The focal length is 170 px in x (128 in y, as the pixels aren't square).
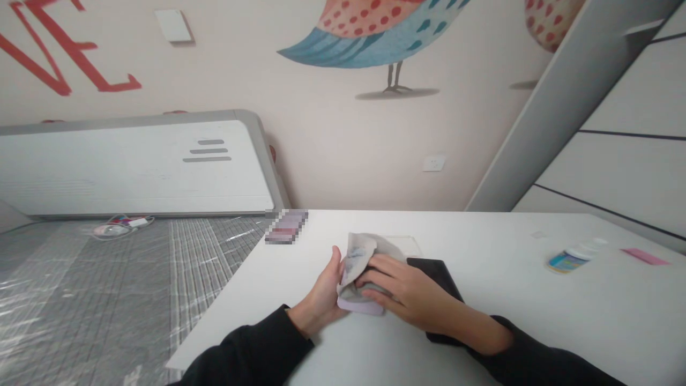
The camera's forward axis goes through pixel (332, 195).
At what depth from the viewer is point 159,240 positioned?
2.459 feet

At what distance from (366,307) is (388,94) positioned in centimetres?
84.0

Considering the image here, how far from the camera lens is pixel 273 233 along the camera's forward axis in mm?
462

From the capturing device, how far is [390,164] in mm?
879

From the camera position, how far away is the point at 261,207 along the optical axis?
0.823m

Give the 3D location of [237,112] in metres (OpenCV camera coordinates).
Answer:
(-0.329, -0.381, 0.588)

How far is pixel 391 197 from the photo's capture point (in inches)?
38.78

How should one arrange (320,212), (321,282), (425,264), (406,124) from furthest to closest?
(406,124) → (320,212) → (425,264) → (321,282)

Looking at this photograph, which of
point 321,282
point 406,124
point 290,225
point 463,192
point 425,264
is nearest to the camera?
point 321,282

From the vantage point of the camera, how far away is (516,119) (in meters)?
0.647

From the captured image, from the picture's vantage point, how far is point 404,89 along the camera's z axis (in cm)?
62.6

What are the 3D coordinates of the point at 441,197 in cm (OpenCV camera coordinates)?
(58.6, 1.3, 91.1)

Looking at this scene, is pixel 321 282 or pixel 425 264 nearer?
pixel 321 282

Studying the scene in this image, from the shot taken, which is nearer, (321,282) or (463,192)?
(321,282)

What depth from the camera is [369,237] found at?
31.4cm

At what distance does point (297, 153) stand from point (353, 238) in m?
0.747

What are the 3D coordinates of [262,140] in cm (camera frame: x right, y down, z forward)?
(-26.4, -27.8, 64.5)

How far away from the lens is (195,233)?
767mm

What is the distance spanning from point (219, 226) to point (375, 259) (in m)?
0.825

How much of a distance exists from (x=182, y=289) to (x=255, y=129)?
28.32 inches

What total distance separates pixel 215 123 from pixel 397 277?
81.8 cm

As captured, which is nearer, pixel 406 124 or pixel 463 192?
pixel 406 124

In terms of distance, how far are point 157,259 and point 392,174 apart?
112.5 cm
